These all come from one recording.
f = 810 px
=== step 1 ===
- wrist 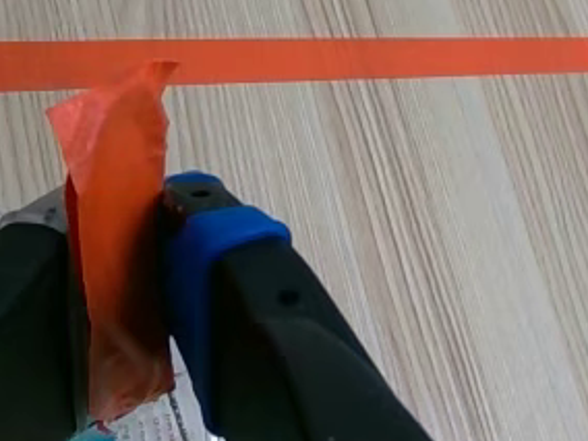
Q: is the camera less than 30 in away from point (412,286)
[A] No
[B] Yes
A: B
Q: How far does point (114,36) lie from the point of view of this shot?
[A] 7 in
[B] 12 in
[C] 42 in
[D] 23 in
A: B
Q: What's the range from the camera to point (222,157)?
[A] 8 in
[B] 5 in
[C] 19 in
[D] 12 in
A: D
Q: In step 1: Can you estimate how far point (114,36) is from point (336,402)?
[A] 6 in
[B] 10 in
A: B
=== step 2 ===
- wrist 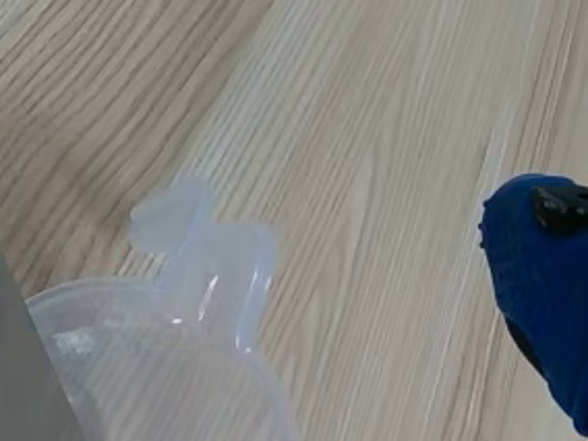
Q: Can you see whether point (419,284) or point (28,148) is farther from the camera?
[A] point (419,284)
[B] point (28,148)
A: A
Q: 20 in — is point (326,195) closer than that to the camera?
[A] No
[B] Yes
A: B
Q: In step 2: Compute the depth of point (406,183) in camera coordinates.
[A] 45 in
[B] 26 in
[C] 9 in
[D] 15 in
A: D
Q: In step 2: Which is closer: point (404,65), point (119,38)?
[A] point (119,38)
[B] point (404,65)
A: A
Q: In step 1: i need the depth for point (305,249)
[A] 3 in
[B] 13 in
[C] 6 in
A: B
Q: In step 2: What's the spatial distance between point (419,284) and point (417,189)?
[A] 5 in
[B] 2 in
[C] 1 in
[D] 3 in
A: B
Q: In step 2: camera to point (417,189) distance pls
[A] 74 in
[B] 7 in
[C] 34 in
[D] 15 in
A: D
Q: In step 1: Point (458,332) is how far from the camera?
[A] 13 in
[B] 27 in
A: A
